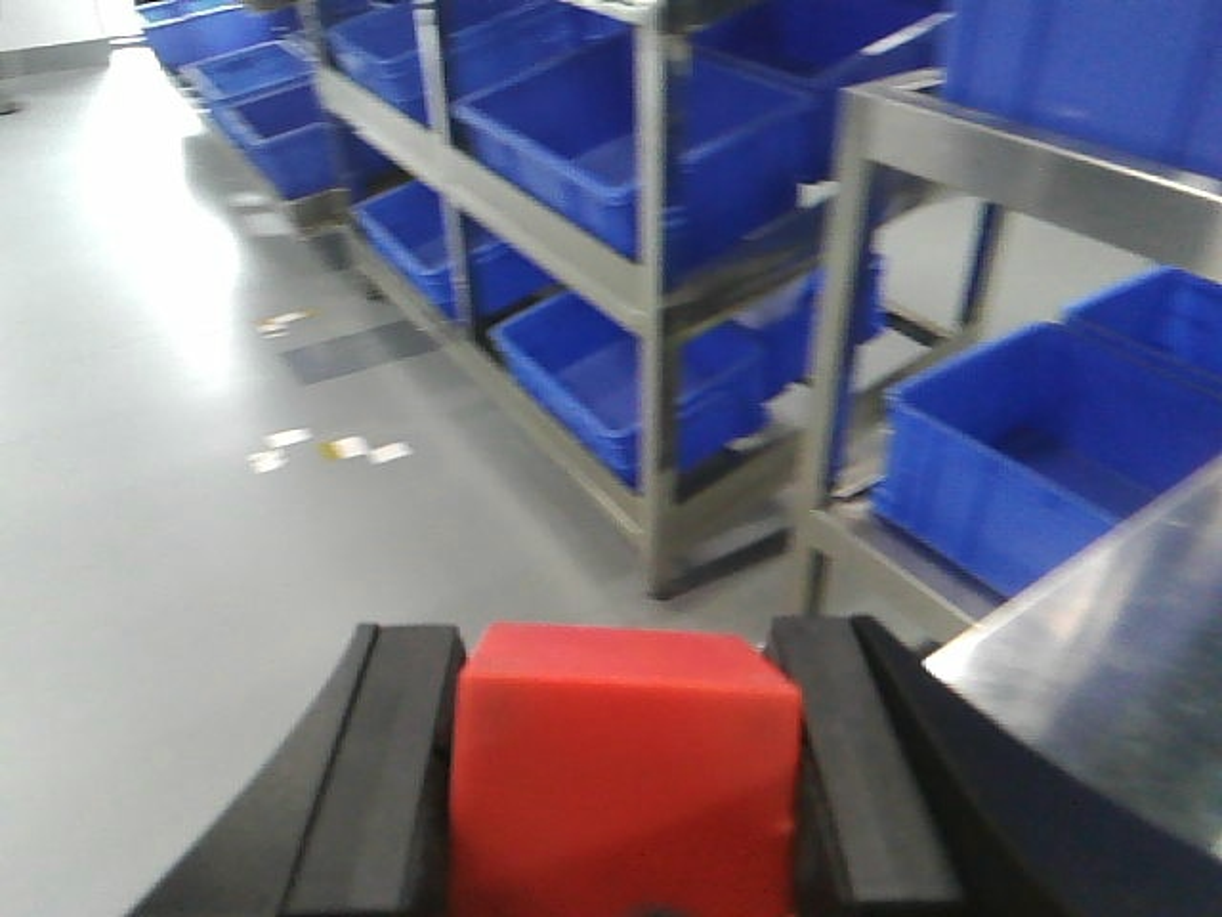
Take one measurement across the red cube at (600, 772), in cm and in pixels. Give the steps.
True size ≈ 3.4 cm
Edge pixels: (453, 770), (797, 775)
Size in pixels = √((797 - 453)² + (775 - 770)²) = 344 px
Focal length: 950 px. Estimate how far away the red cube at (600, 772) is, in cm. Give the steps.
Depth = focal length × true size / size in pixels = 950 × 3.4 / 344 = 9.4 cm
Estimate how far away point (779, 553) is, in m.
1.633
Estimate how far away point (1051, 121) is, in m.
0.737
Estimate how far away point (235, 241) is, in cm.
260.7
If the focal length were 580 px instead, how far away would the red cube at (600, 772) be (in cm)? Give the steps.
Depth = focal length × true size / size in pixels = 580 × 3.4 / 344 = 5.7 cm
